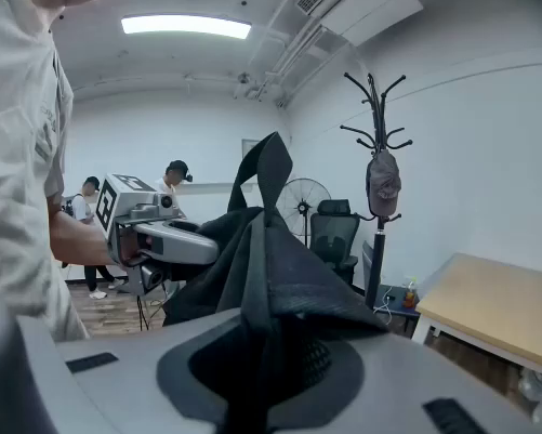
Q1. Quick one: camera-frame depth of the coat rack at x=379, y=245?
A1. The depth is 67.1 cm.

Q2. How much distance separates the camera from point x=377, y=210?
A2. That's 64.9 cm.

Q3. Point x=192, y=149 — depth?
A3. It's roughly 225.8 cm from the lens.

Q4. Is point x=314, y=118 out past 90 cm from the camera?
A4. Yes

